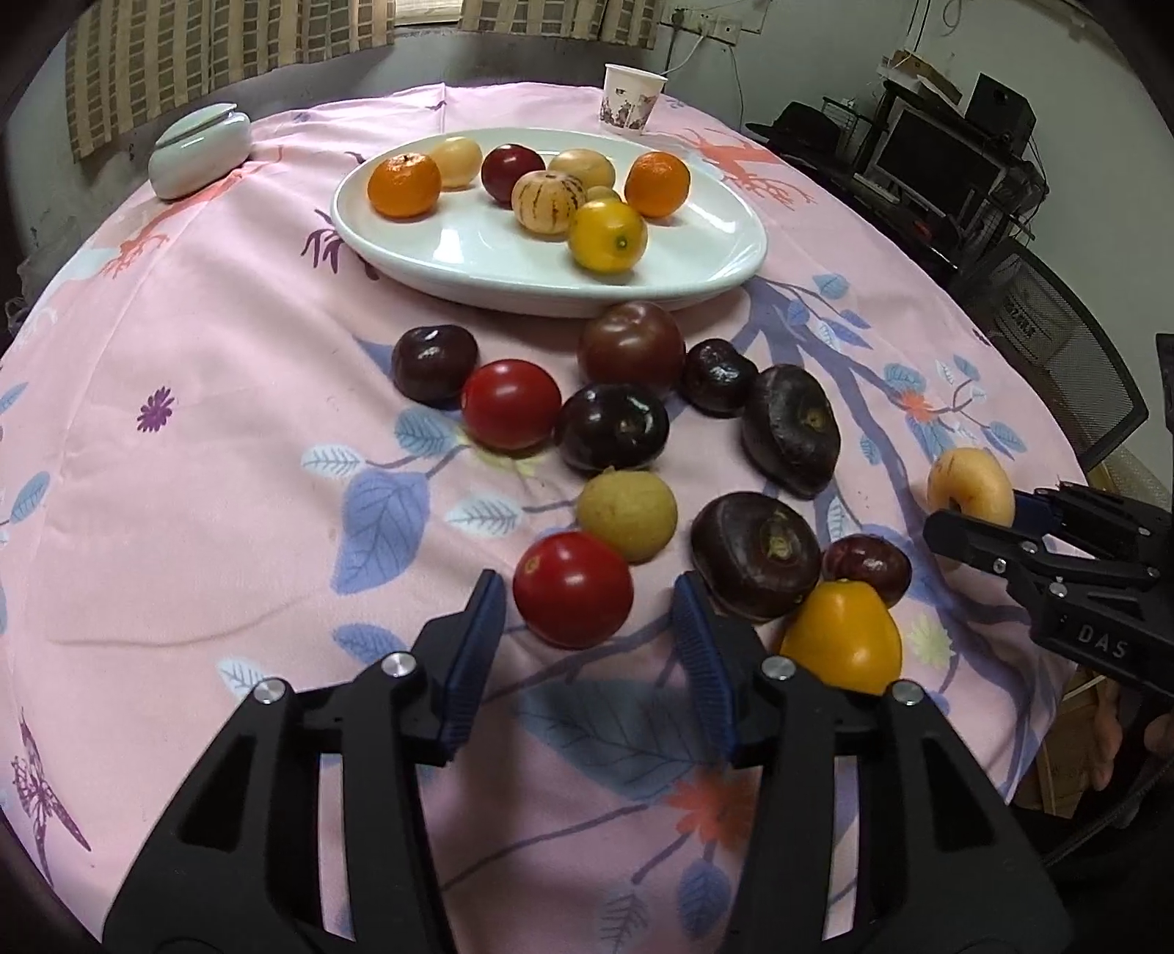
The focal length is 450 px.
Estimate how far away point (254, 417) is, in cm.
14.2
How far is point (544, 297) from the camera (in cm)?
15.8
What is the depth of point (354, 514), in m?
0.13
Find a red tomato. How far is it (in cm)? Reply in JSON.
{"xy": [573, 589], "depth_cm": 10.3}
